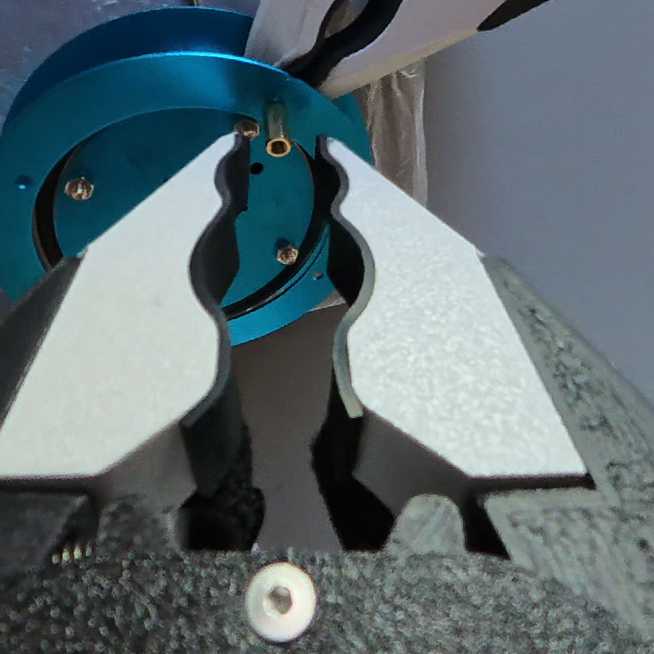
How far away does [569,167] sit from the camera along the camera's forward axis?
0.32m

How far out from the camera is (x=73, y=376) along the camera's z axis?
76mm

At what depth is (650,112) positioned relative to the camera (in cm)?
34.3

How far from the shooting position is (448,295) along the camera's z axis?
0.295ft

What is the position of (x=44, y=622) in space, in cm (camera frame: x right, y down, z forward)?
(-2.4, 2.4, 5.3)

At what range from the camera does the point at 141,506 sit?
0.07 m

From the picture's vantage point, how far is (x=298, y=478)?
296 millimetres

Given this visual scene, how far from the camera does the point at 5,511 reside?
64mm

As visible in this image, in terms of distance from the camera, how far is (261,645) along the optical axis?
54 millimetres

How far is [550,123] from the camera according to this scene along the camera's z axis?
304 mm
